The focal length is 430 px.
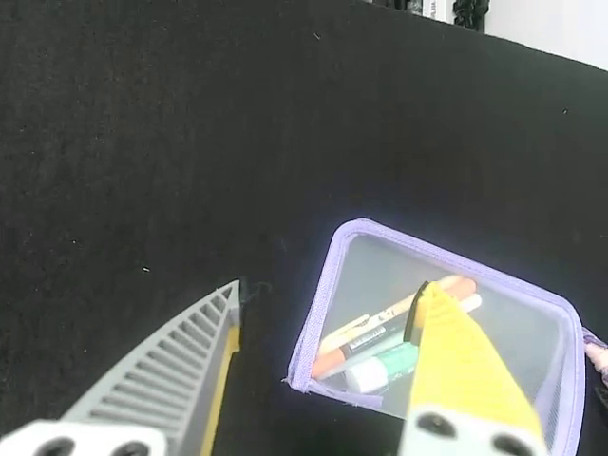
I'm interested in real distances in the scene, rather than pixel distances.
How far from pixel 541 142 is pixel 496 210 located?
0.08 m

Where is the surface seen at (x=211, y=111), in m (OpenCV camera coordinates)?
(-0.059, -0.079, 0.308)

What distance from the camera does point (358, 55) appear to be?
0.34 metres

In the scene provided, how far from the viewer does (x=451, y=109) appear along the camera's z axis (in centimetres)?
35.1

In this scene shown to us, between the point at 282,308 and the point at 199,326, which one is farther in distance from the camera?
the point at 282,308

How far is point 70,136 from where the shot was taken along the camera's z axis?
0.29m

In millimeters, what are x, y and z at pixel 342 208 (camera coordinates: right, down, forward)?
(36, -10, 318)

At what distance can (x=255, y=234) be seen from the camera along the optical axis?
0.991ft

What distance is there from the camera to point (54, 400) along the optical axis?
261 mm

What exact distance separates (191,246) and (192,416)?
0.712 ft

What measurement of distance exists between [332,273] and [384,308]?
0.05m

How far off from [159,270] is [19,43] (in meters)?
0.18

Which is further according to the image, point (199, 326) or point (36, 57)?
point (36, 57)

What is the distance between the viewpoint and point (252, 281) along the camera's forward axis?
297 mm

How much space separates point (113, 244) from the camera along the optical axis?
0.28 m

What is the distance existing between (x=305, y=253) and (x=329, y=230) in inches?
0.97

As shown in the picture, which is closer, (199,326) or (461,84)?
(199,326)

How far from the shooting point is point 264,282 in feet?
0.98

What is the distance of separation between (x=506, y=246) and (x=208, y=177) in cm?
23.8

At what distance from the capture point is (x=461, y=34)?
364mm

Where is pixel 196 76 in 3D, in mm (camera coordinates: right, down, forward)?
(-70, -104, 310)
